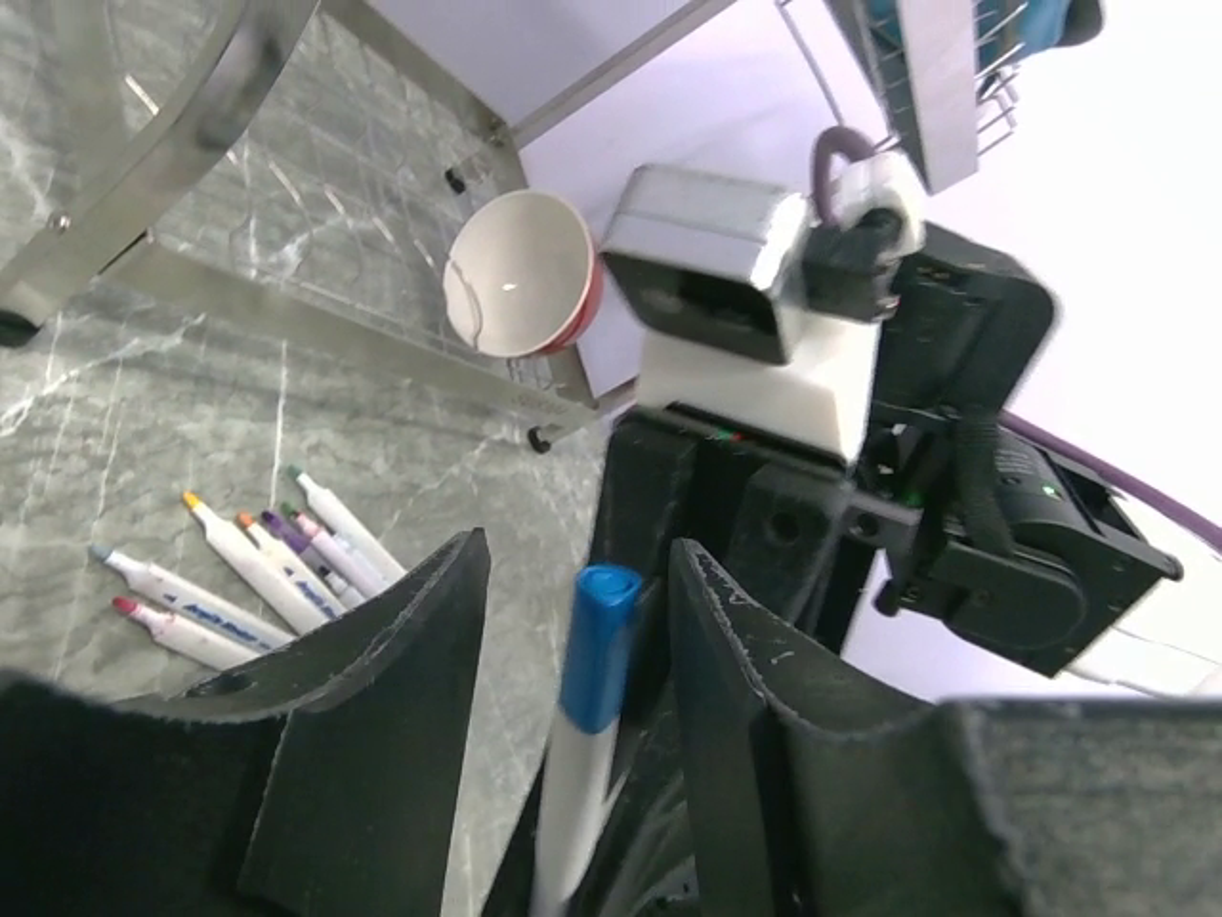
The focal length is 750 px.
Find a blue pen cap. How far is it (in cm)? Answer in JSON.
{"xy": [604, 597], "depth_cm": 13.1}
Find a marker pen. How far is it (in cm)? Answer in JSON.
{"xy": [149, 581], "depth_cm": 28.5}
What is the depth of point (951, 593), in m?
0.24
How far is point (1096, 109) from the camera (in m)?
0.61
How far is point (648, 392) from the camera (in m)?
0.20
